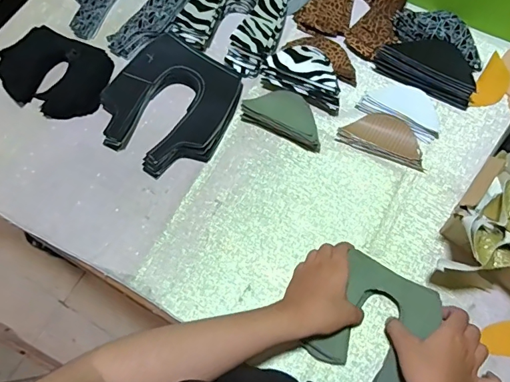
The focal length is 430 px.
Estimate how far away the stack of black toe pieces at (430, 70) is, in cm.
64.6
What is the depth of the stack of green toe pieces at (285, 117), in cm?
61.6
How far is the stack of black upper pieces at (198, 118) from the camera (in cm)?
63.0
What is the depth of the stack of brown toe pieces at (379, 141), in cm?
61.4
